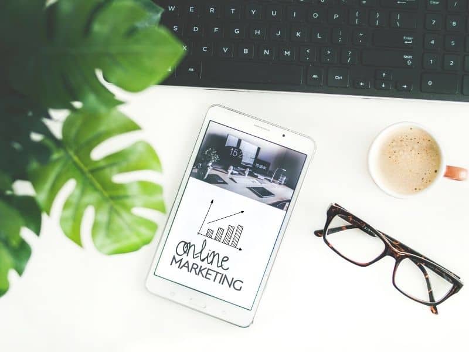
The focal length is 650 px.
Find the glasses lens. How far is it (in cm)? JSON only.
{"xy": [353, 241], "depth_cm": 61.1}
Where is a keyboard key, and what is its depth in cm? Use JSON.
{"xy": [254, 73], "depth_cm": 59.2}
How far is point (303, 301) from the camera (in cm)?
60.7
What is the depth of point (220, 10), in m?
0.59
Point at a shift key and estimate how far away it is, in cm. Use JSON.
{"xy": [388, 58], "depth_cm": 58.9}
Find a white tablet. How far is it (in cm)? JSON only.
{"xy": [229, 215], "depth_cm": 60.6}
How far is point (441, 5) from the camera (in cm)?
58.8
